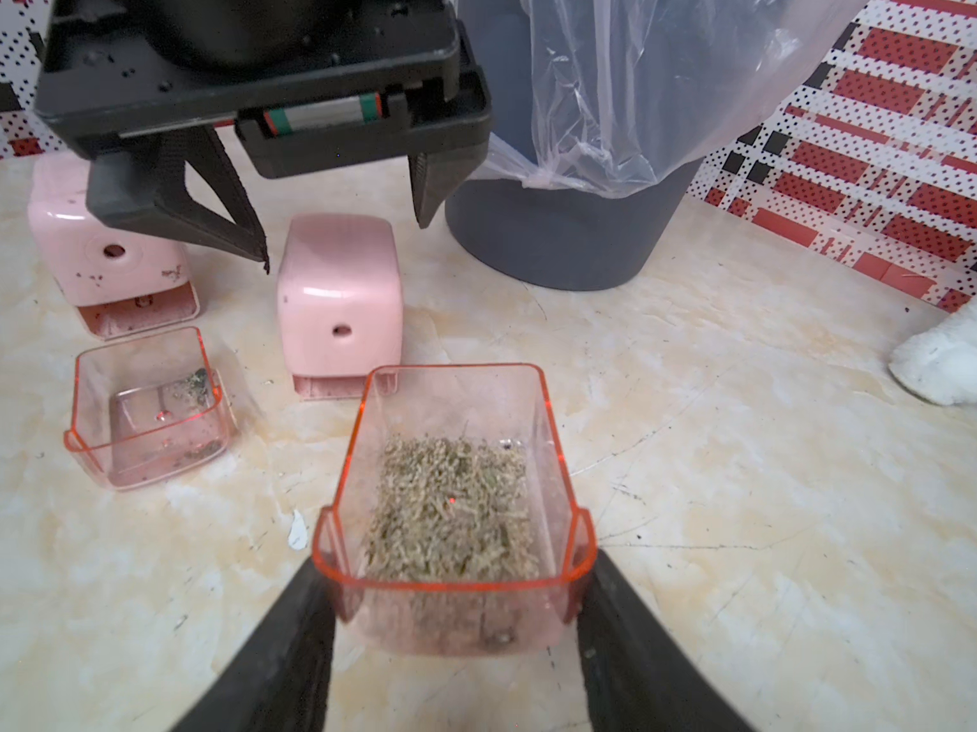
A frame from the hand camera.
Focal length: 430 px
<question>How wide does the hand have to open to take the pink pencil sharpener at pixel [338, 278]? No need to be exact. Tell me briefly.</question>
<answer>54 millimetres or so.</answer>
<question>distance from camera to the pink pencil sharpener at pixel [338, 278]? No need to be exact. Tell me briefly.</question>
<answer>About 187 millimetres from the camera.</answer>
